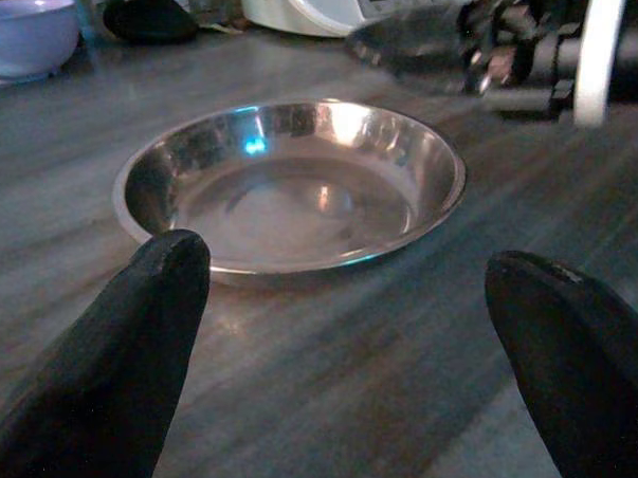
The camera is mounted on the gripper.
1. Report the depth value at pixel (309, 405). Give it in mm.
About 122 mm
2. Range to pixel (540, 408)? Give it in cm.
About 8.0 cm
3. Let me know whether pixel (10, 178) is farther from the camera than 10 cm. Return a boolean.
True
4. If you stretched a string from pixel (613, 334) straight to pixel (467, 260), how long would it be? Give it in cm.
About 10.3 cm
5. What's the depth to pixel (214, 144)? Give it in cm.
About 23.6 cm
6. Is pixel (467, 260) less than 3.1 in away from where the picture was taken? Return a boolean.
False
